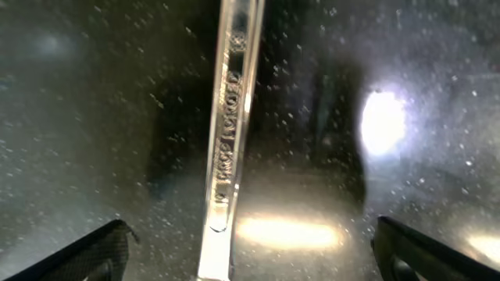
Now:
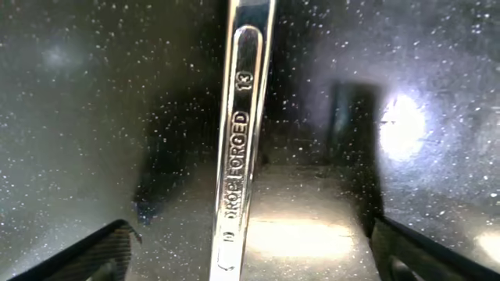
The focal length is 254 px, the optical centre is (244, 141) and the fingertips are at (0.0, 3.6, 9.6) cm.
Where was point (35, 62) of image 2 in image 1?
[31, 51]
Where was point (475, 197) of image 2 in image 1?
[452, 166]
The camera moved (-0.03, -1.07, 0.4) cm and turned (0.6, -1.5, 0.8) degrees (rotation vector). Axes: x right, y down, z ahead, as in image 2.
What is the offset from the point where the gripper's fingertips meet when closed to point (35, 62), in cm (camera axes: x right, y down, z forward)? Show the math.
Same point in image 1: (31, 51)
Lens distortion: small
Without the rotation = (31, 51) rotated by (-0.6, 1.5, -0.8) degrees = (42, 59)
Shift in x = 42 − 35 = 7 px, too small to triangulate
Depth ≈ 7.9 cm
Right of the camera = (x − centre x) × depth ÷ focal length = (35 − 244) × 7.9 ÷ 254 = -6.5 cm
Down from the camera = (y − centre y) × depth ÷ focal length = (62 − 141) × 7.9 ÷ 254 = -2.5 cm
Offset = (right, down, depth) − fingertips = (-6.5, -2.5, 7.9) − (0.0, 3.6, 9.6) = (-6.5, -6.1, -1.7) cm
Would the fingertips close on that exact spot? no
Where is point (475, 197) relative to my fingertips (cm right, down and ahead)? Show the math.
Same point in image 1: (452, 166)
Lens distortion: small
Without the rotation = (452, 166) rotated by (-0.6, 1.5, -0.8) degrees = (464, 166)
Shift in y = 166 − 197 = -31 px
Pixels from centre = 166 − 141 = 25 px
Depth = (focal length × move down − pixels from centre × move ahead) ÷ shift = (254 × (-1.07) − 25 × 0.4) ÷ (-31) = (-271.78 − 10) ÷ (-31) = -281.78 ÷ (-31) = 9.1 cm
Right of the camera ≈ 8.4 cm
Down from the camera ≈ 2.1 cm
Offset = (right, down, depth) − fingertips = (8.4, 2.1, 9.1) − (0.0, 3.6, 9.6) = (8.4, -1.5, -0.5) cm
Would the fingertips close on that exact spot? no
